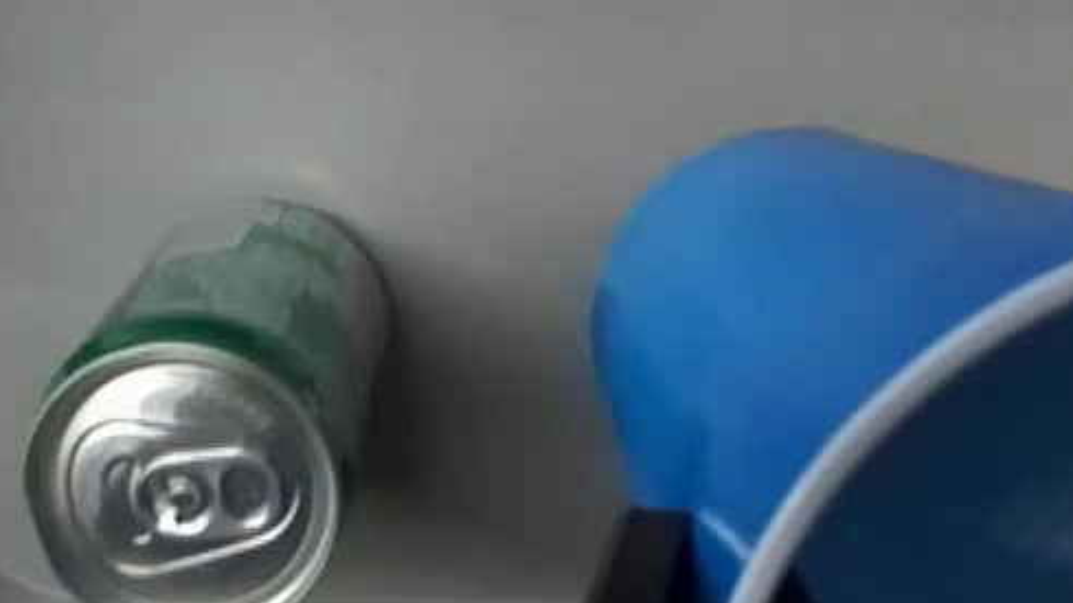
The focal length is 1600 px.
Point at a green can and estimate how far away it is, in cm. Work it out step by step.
Pixel: (205, 402)
Edges: (55, 377), (354, 454)
Apparent size = √((354 − 55)² + (454 − 377)²) = 309 px
Real size ≈ 5.1 cm
Depth = focal length × real size / apparent size = 1600 × 5.1 / 309 = 26.4 cm
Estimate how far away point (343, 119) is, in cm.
34.6
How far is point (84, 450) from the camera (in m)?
0.266
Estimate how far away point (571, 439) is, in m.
0.369
